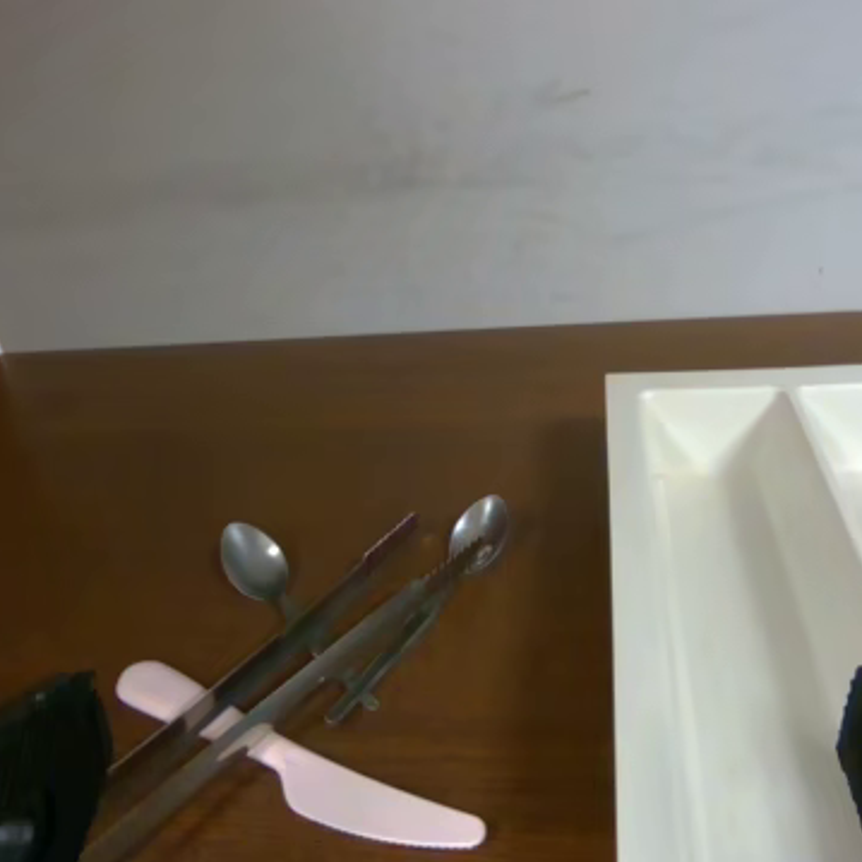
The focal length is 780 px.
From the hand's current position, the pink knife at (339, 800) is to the left.
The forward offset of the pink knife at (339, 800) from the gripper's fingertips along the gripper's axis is 0.116 meters.
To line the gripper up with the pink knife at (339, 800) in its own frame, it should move 0.049 meters to the left and 0.162 meters down.
